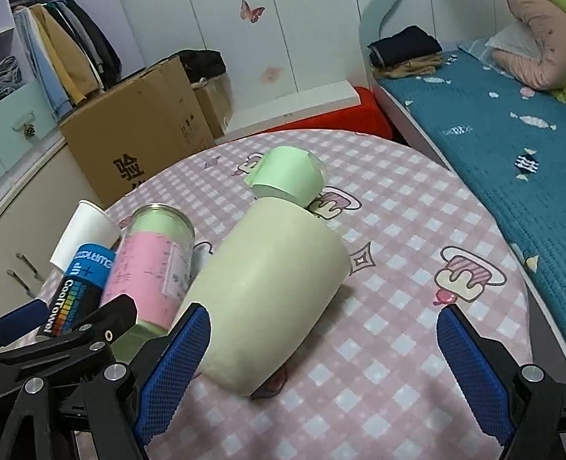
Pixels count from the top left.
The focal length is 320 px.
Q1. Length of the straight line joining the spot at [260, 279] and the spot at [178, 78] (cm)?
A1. 115.4 cm

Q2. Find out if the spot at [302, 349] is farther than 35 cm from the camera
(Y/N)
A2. N

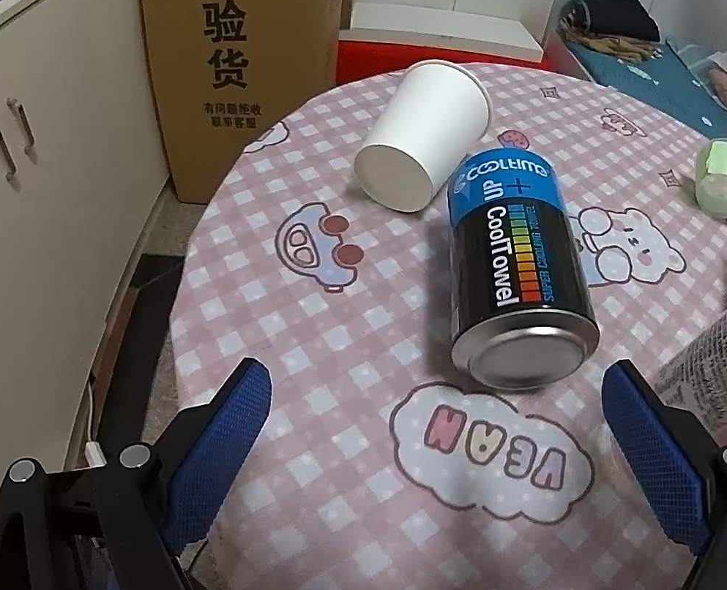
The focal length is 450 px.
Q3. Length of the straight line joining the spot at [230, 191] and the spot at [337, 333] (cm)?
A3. 12.8 cm

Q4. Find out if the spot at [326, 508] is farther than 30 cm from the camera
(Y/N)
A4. N

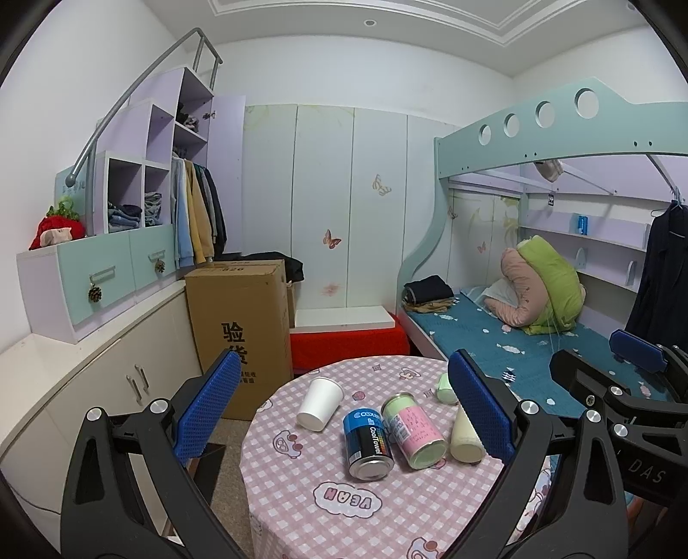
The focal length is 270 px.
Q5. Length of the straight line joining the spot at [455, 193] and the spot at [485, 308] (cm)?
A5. 89.4 cm

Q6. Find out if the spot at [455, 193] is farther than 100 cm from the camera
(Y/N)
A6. Y

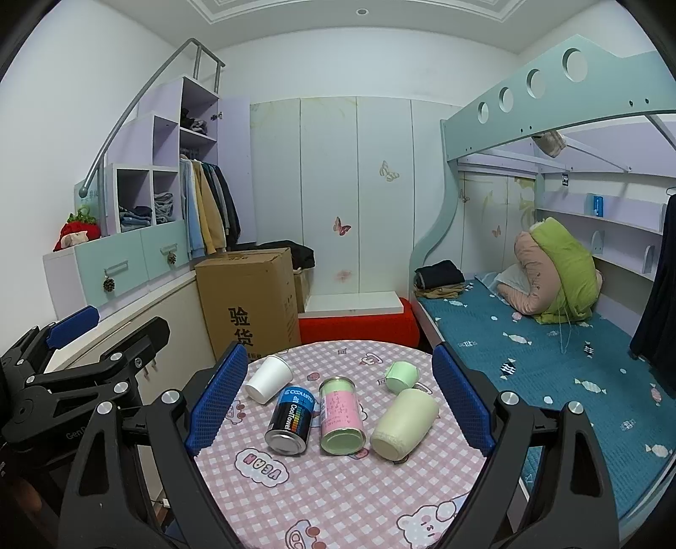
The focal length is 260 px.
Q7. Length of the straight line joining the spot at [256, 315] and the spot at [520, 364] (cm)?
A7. 124.0 cm

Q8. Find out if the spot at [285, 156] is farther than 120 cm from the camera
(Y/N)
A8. Y

